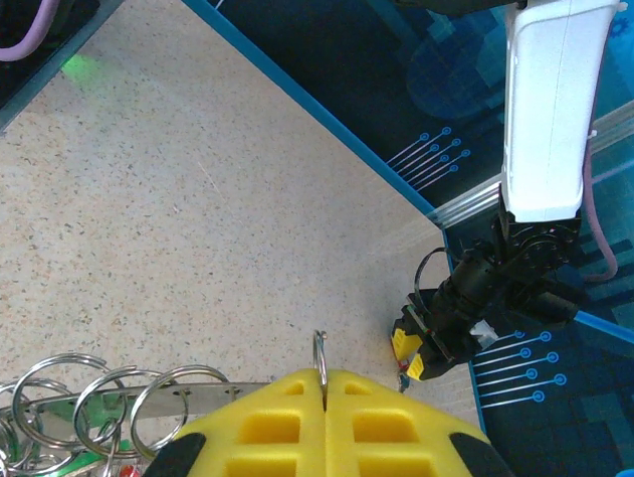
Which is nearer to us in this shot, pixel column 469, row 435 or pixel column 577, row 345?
pixel column 469, row 435
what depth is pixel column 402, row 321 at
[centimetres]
49.6
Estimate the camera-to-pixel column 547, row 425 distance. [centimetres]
59.1
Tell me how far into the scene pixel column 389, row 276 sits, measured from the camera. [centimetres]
62.1
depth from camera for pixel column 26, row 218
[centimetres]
28.1
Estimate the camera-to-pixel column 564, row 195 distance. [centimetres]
31.5
